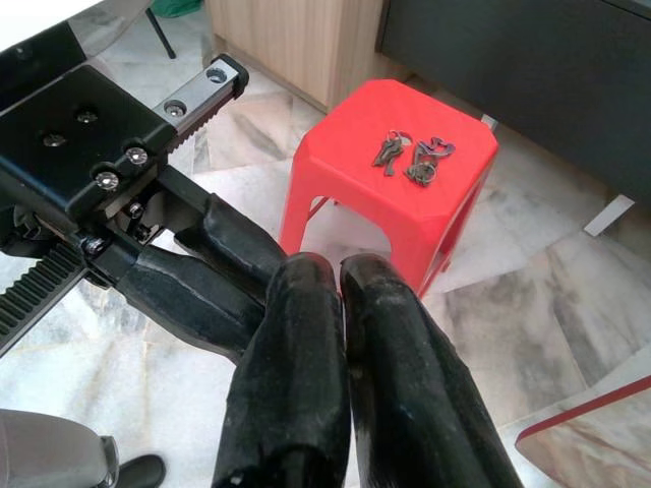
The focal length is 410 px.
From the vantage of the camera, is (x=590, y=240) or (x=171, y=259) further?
(x=590, y=240)

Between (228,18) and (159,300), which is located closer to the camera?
(159,300)

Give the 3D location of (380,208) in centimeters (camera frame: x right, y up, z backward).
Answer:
(8.2, 4.4, -60.8)

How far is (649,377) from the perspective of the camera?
398mm

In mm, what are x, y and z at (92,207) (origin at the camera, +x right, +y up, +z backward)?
(-62, 8, -108)

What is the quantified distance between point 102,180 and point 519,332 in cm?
101.8

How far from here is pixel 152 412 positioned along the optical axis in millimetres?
815

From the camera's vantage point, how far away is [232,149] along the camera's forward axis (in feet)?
3.951

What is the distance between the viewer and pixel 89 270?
12.3 cm

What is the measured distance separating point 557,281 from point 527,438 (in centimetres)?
58.0

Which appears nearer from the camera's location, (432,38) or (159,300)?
(159,300)

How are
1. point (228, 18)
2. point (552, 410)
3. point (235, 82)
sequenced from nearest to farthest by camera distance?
point (235, 82), point (552, 410), point (228, 18)

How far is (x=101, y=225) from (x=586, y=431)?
57.8cm

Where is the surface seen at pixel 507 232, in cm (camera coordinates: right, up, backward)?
(49.2, 1.8, -111.1)

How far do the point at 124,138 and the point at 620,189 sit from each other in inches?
42.69

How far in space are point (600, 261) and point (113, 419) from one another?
3.997 feet

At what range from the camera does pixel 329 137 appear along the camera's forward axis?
2.146 ft

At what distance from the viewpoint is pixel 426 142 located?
0.660 meters

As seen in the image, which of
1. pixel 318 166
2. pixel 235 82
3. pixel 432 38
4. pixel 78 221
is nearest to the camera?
pixel 78 221

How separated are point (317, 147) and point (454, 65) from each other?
0.585 metres

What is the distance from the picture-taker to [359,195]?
61.6 cm

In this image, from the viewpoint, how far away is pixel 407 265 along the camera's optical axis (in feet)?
2.162

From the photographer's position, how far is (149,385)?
33.15 inches
